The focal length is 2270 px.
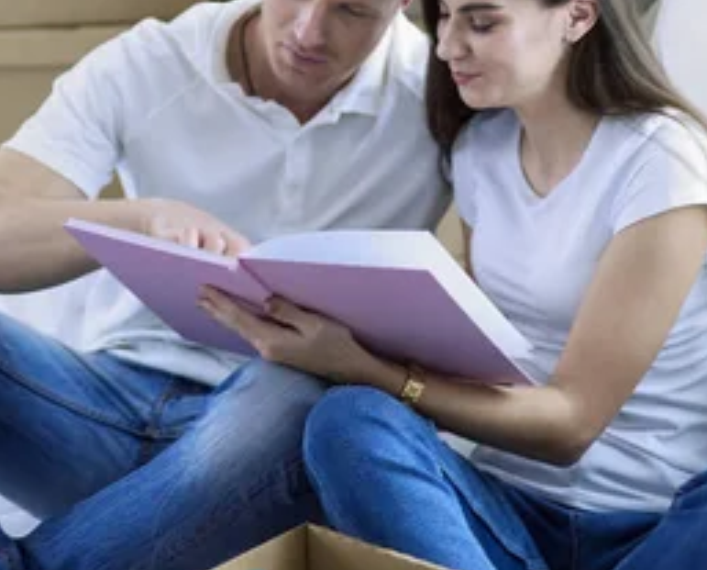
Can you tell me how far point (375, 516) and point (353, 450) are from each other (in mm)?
53

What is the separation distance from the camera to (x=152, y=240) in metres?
1.73

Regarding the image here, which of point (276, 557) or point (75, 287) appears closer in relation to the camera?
point (276, 557)

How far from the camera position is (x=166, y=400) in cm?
200

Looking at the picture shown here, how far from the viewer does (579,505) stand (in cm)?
186

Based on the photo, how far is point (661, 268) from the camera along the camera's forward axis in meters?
1.78

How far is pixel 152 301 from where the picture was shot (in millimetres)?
1916

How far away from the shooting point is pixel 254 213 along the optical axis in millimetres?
2046

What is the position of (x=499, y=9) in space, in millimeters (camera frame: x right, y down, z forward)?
(118, -222, 1830)

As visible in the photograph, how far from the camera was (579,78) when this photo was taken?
6.19 feet

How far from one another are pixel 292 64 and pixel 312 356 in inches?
11.4

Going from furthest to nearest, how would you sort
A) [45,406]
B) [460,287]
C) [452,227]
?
[452,227] > [45,406] > [460,287]

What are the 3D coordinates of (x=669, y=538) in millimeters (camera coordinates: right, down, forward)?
(243, 194, 1732)

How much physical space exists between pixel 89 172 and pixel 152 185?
0.23 ft

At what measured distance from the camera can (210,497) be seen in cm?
186

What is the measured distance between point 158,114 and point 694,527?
63 centimetres

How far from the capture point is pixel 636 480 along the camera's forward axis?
186 cm

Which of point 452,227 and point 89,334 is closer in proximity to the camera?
point 89,334

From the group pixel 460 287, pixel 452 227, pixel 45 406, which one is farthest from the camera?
pixel 452 227

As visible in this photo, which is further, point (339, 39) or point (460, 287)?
point (339, 39)

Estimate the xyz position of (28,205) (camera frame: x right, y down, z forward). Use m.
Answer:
(-0.28, -0.07, 1.95)

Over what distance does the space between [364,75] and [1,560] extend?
0.53 meters

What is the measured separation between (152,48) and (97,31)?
1.42m
